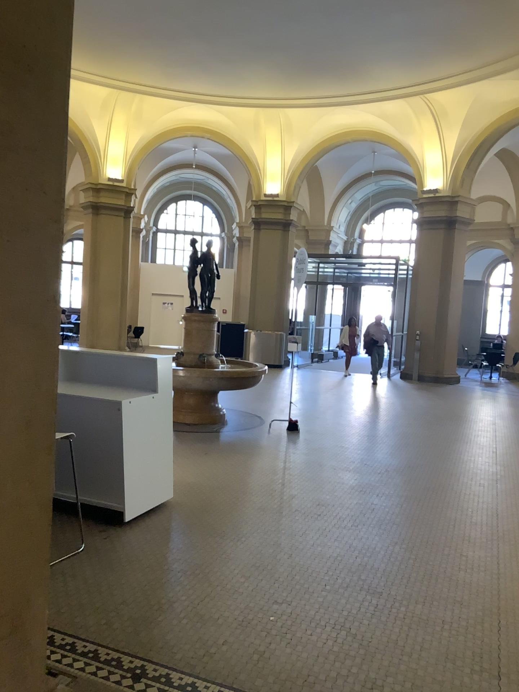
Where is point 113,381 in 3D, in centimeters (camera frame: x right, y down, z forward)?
(-119, 35, 475)

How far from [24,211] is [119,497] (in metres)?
3.02

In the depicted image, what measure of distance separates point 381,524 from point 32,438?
3.35 metres

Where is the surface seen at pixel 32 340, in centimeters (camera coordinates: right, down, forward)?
(-62, 1, 158)

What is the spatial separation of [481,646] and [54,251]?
2710 millimetres

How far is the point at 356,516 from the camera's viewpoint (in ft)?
14.7

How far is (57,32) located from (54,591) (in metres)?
2.70

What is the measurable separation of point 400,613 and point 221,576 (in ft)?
3.33

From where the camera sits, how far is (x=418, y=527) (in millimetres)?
4352

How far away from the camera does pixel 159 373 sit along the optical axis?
15.6 ft

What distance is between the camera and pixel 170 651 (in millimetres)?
2635

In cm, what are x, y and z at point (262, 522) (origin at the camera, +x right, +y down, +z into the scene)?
(3, 135, 425)

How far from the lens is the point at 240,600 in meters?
3.11

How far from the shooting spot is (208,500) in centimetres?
464

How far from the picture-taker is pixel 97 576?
10.8 feet

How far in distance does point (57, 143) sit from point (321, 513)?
142 inches

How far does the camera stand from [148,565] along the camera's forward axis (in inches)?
136

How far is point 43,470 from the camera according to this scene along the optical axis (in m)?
1.64
